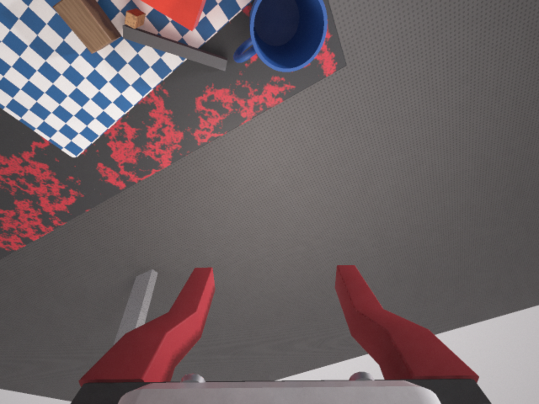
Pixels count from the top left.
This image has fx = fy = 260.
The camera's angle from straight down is 41 degrees.
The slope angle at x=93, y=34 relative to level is 0 degrees.
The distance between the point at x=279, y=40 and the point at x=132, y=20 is 225mm.
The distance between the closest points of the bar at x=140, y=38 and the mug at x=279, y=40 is 33mm.
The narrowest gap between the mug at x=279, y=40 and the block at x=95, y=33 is 180mm.
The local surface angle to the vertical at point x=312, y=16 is 3 degrees.
